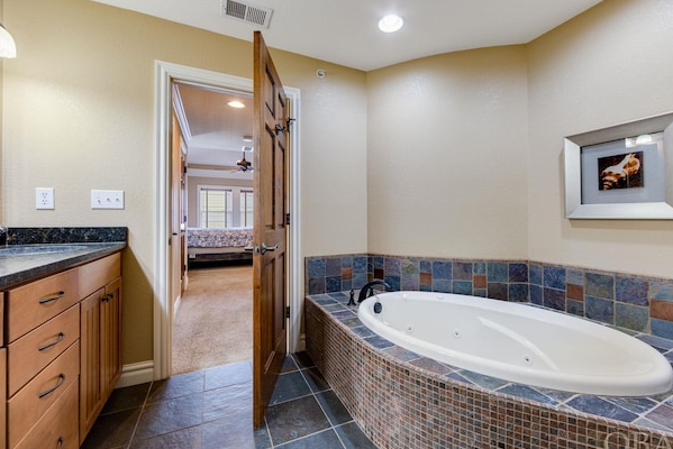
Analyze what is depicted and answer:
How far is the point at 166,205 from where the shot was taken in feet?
6.15

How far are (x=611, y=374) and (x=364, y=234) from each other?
1.69m

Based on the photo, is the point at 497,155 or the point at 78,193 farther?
the point at 497,155

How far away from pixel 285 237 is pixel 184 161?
2.88m

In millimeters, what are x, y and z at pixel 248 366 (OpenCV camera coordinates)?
(-622, 1016, 2074)

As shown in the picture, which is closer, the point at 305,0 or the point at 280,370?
the point at 305,0

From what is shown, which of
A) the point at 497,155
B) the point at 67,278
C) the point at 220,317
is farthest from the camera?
the point at 220,317

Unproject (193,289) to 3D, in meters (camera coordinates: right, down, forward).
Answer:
(-2.11, 0.96, 4.30)

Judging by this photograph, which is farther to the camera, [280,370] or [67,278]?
[280,370]

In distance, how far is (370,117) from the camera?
245 cm

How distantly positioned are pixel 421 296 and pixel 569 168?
127 centimetres

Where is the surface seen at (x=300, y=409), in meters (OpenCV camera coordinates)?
(-0.19, 1.01, 1.58)

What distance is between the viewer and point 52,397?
1.04 metres

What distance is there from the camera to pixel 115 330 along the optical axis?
166cm

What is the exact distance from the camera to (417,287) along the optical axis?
2.25m

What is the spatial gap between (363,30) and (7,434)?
96.5 inches

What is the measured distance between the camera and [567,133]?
5.85 feet

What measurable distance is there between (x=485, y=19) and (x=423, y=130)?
782 millimetres

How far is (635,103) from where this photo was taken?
146 cm

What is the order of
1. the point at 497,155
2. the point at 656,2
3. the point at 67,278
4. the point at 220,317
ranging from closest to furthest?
the point at 67,278 < the point at 656,2 < the point at 497,155 < the point at 220,317

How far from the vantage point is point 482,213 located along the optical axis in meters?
2.10

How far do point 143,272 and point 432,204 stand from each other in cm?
207

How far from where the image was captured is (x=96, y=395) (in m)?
1.40
